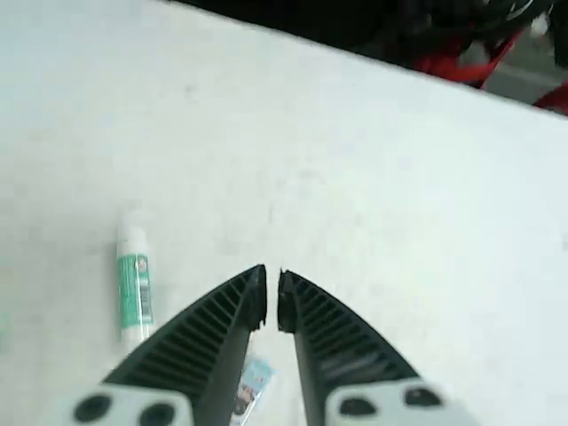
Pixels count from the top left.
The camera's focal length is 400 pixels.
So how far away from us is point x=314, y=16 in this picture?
26.8 inches.

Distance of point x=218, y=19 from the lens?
15.9 inches.

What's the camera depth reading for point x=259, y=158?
13.5 inches.

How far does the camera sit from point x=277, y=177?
13.3 inches.

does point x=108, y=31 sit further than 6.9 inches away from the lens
Yes.

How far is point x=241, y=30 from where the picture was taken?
15.9 inches.

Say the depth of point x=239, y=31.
15.8 inches.

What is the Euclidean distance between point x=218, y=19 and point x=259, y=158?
6.6 inches.

